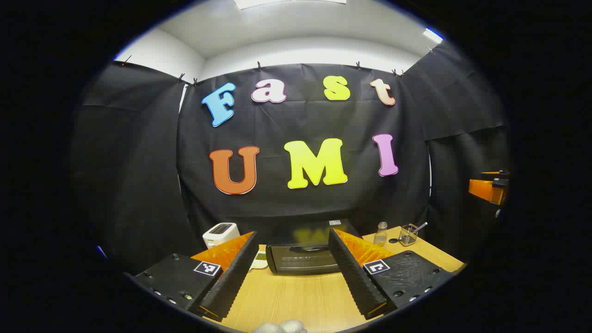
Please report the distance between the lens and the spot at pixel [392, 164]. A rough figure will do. 75cm.
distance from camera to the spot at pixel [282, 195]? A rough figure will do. 77cm.
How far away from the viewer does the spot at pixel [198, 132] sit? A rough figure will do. 76cm.
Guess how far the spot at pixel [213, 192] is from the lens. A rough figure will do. 75cm.
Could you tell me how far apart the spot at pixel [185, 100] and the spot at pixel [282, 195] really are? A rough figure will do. 103cm.
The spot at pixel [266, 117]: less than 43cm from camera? No.
